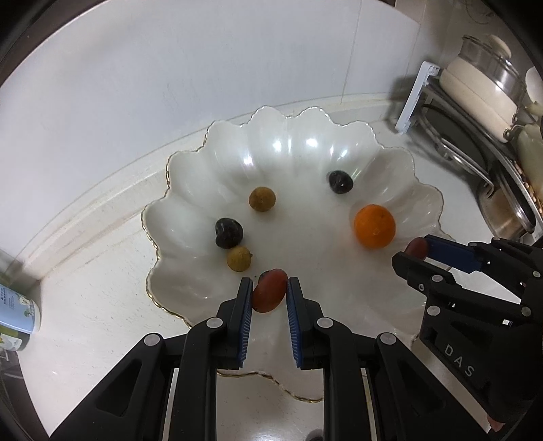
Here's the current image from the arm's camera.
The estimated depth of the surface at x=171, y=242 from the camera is 0.163 m.
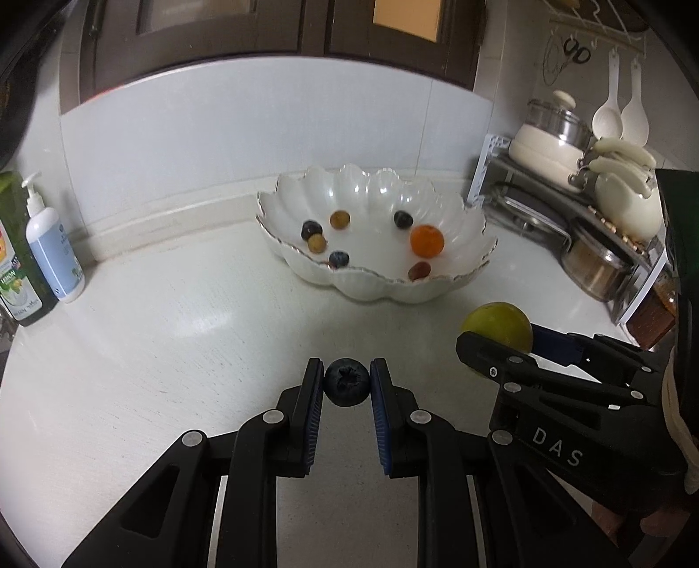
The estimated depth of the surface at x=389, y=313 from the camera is 0.273 m.
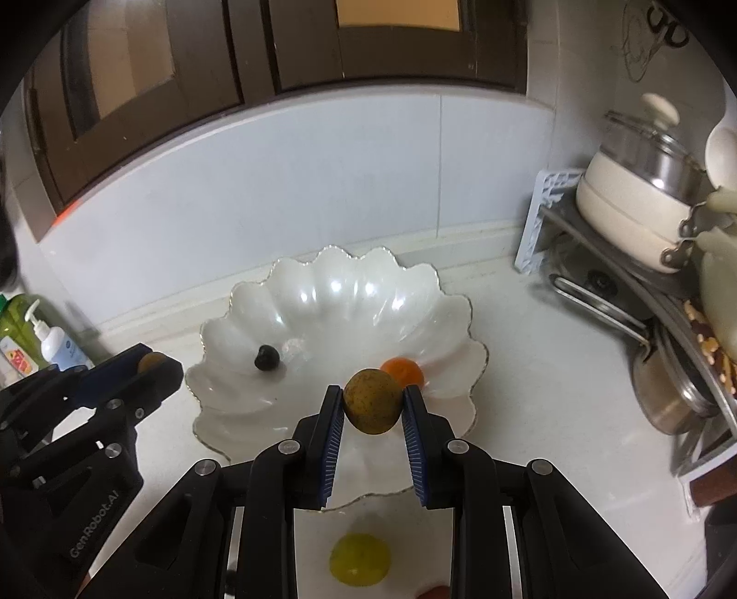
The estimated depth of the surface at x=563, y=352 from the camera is 0.296 m.
